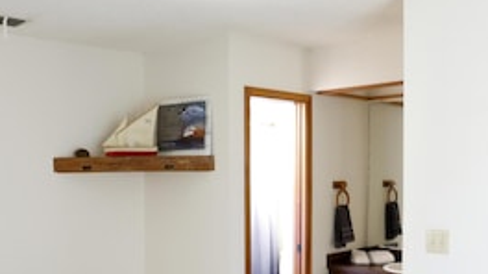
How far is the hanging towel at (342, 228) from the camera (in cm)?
434.8
